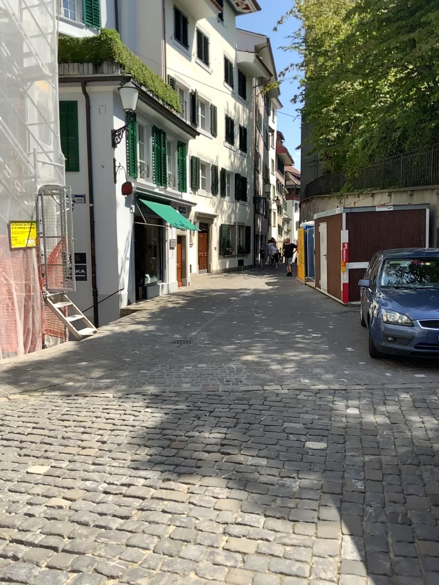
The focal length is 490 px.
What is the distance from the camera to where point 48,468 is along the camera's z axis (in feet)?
11.5

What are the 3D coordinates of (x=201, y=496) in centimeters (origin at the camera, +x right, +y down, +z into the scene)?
(-12, 128, 304)

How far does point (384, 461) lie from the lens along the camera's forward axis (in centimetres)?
348

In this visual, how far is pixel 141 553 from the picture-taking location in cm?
244

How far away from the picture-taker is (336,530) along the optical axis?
2654mm

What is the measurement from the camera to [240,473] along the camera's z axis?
11.0ft

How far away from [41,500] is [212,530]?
1139mm

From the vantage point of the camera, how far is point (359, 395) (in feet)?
16.4

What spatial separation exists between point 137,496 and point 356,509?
1.34 meters

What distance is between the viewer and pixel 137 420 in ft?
14.6

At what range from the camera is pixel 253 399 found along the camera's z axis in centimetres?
495

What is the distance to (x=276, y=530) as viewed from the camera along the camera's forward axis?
266cm

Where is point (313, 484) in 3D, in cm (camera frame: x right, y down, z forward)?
(60, 126, 317)

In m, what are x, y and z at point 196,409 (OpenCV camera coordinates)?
(-0.23, 1.15, 4.72)
